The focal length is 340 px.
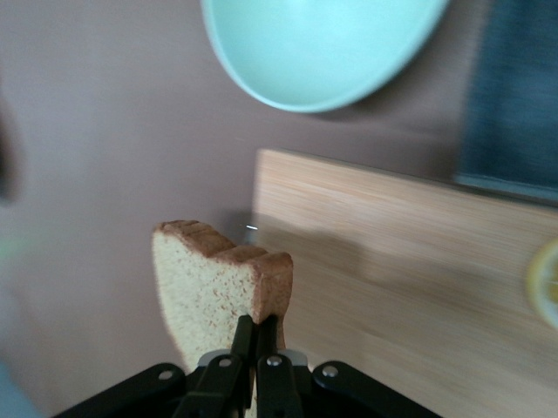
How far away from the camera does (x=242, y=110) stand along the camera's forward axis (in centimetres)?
26.3

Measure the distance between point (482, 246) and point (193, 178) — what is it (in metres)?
0.24

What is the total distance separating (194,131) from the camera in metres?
0.30

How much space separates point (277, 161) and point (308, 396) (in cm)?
16.6

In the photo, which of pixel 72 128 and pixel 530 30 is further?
pixel 72 128

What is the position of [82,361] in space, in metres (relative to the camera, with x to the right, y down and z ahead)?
(-0.347, 0.265, 0.584)

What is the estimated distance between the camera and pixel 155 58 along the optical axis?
0.998ft

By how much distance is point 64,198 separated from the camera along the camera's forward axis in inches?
18.57

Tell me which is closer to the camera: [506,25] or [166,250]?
[506,25]

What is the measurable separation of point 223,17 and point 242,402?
200 mm

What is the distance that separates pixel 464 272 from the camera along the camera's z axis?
0.19m

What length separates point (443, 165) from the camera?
0.630ft

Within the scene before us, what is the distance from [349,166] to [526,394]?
162 mm

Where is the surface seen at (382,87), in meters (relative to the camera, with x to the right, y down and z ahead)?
(0.061, -0.074, 0.201)

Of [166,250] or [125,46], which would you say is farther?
[125,46]

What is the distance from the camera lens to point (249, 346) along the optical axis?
0.13 m

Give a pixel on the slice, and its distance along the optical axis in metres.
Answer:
(209,288), 0.181 metres

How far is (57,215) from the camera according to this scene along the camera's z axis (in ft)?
1.64
